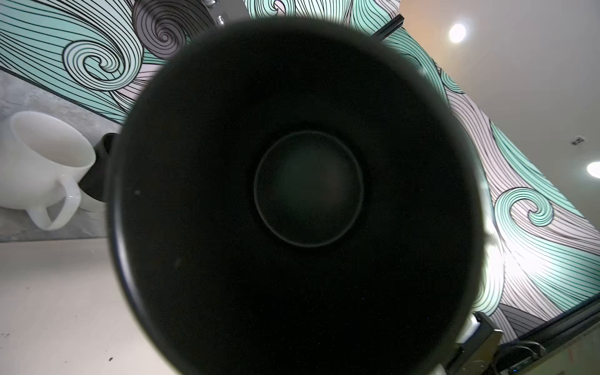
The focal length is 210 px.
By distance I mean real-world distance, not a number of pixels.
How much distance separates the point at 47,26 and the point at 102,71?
96 millimetres

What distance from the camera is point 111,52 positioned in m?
0.446

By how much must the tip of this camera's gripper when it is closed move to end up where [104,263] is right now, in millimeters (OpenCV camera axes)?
(-288, 48, 223)

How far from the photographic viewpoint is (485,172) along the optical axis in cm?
68.9

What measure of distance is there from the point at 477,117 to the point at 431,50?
370 millimetres

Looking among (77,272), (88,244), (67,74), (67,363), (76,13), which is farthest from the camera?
(67,74)

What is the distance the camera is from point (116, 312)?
0.965 feet

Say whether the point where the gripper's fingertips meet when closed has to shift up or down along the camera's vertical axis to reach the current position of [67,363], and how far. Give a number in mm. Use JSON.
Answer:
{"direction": "down", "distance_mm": 122}

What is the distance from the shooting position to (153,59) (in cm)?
49.8

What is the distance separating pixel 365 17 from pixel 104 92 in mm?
816

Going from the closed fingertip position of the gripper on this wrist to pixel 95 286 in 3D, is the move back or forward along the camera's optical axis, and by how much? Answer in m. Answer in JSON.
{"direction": "forward", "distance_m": 0.196}

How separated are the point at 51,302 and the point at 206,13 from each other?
1.838 ft

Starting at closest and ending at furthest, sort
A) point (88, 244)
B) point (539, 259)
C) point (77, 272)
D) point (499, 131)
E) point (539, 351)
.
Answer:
point (77, 272) < point (88, 244) < point (539, 351) < point (539, 259) < point (499, 131)

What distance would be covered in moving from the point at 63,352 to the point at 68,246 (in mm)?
125

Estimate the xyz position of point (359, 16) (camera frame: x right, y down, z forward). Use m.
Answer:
(0.220, -0.567, 0.722)

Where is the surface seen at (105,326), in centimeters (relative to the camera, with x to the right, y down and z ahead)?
(-25.0, 16.3, 27.6)

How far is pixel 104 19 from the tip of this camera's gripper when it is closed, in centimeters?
59.8

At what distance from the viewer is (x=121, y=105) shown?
53.3cm

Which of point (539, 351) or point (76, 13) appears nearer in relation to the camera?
point (76, 13)

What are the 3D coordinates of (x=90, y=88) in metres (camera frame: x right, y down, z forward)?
(-0.459, -0.219, 0.470)

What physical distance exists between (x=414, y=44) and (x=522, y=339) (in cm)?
96.6

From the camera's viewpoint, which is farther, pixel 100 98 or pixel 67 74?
pixel 100 98

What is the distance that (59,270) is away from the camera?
10.48 inches

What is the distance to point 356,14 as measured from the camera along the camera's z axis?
70.8 centimetres

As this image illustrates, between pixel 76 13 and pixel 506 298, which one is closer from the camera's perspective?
pixel 76 13

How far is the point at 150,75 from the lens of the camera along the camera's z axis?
1.714 ft

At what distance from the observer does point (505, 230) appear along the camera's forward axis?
2.144 feet
